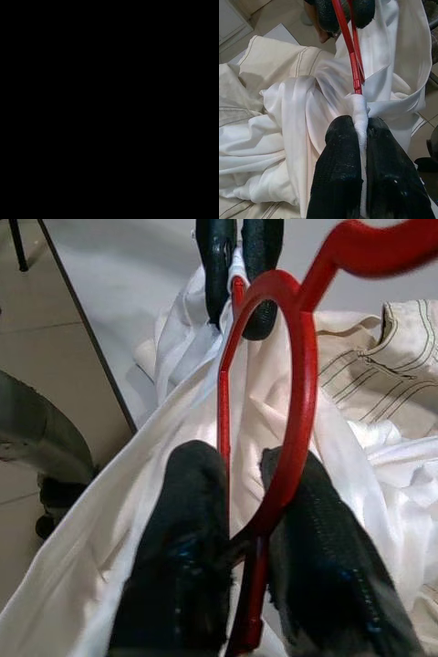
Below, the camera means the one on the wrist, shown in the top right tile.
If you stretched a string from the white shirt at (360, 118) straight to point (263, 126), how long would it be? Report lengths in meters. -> About 0.157 m
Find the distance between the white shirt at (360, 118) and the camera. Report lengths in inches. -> About 3.2 in
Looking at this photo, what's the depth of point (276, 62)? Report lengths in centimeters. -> About 43.5 cm
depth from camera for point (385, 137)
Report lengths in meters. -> About 0.072 m
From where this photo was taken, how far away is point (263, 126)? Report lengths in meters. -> About 0.211 m
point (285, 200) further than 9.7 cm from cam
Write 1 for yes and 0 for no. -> 1
